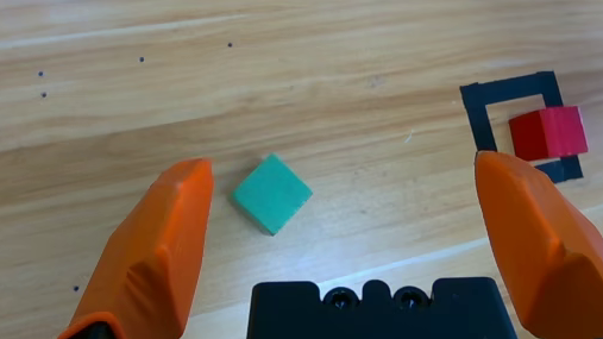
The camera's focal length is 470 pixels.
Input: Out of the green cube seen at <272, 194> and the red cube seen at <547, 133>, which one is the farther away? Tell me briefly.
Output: Farther: the red cube
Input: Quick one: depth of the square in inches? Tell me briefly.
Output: Depth: 16.1 in.
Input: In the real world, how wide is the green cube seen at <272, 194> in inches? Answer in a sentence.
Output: My estimate is 1.6 in.
